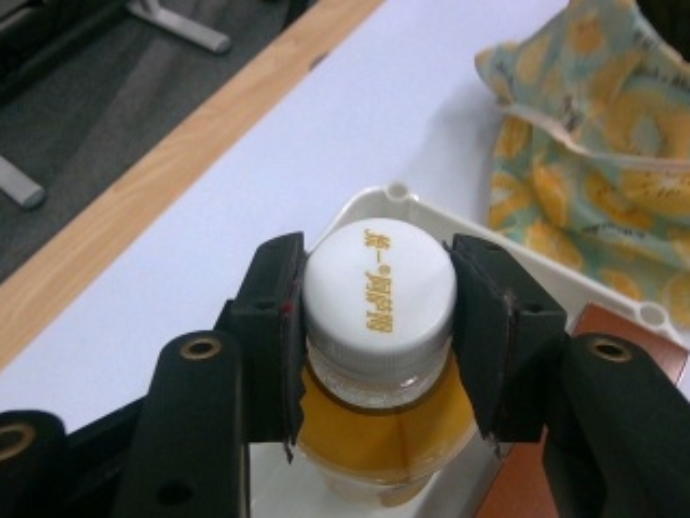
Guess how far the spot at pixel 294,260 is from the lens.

Approx. 9.6 centimeters

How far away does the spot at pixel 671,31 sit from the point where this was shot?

Approx. 27.8 centimeters

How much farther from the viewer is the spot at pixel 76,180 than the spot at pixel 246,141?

Approx. 88.0 centimeters

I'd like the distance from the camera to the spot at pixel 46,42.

Approx. 165.1 centimeters

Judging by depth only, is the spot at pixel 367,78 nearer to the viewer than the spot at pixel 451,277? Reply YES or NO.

NO

